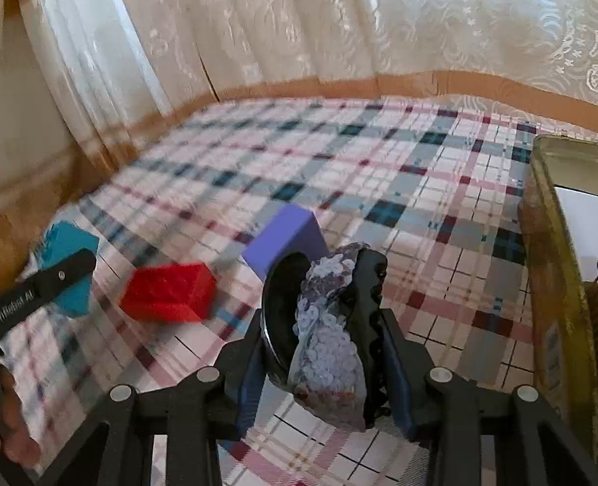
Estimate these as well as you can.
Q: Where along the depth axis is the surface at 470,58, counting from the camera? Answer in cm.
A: 24.1
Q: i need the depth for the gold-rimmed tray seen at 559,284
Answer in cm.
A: 8.4
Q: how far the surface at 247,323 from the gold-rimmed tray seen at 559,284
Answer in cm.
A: 15.4
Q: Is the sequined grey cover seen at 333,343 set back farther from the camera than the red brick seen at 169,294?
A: Nope
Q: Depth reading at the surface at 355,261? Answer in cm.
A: 10.7
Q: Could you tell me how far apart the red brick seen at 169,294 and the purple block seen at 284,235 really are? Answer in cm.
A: 8.2
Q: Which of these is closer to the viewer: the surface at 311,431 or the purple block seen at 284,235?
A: surface at 311,431
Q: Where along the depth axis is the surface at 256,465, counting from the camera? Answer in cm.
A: 10.7
